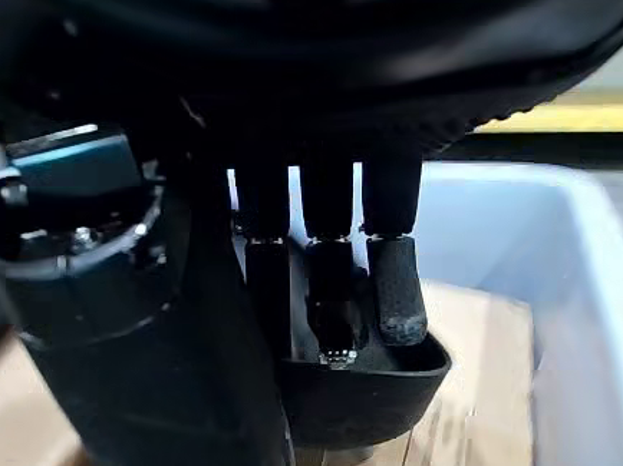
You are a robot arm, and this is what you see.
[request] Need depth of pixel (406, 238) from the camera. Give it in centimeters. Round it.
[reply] About 13 centimeters.
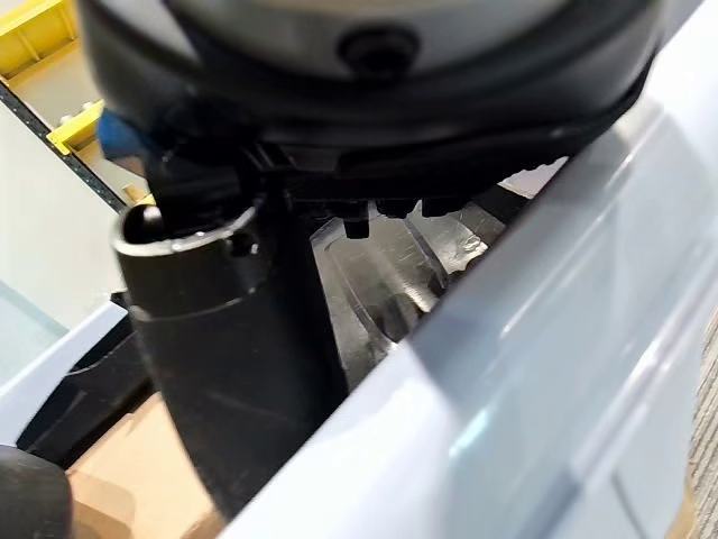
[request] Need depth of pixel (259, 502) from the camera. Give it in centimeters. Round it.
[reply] About 6 centimeters.
